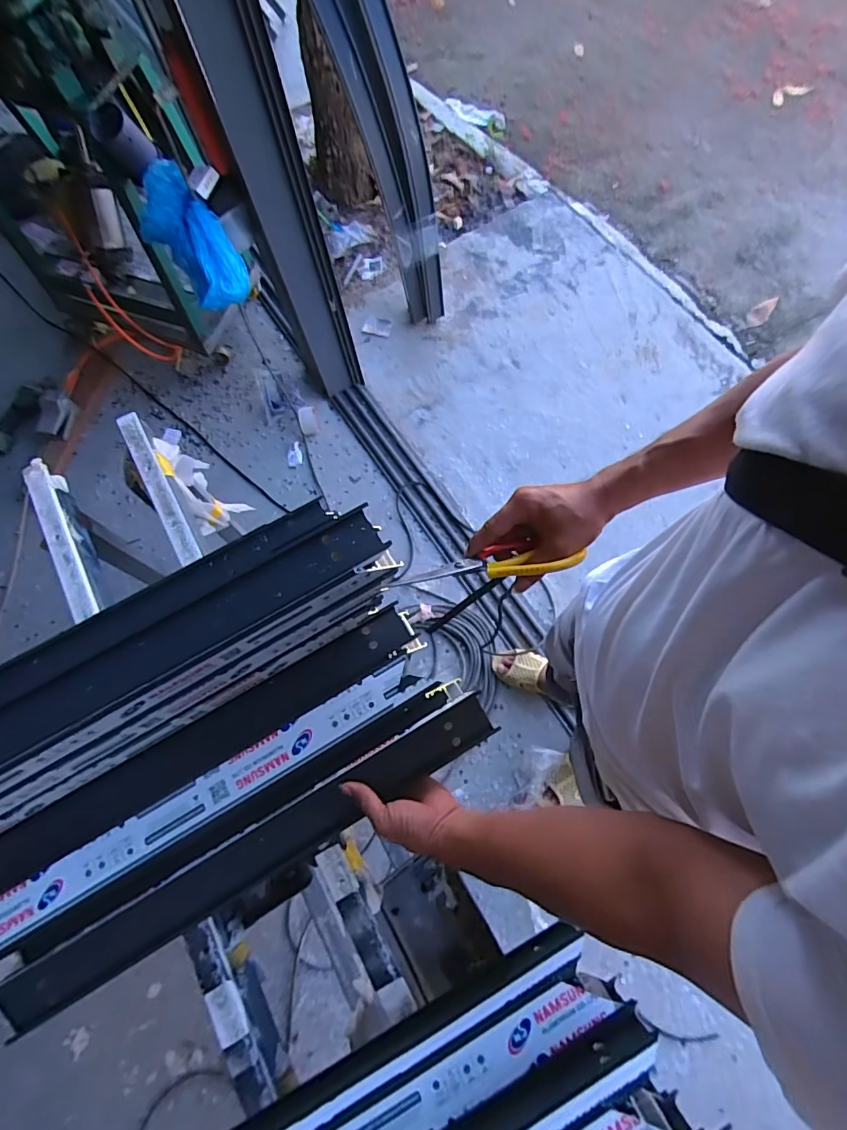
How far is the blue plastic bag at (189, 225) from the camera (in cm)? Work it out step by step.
Opposite edges: (145, 173), (244, 302)
True size ≈ 37.4 cm
Size in pixels = √((244 - 145)² + (302 - 173)²) = 163 px
Focal length ≈ 490 px
Depth = focal length · true size / size in pixels = 490 · 37.4 / 163 = 112.4 cm
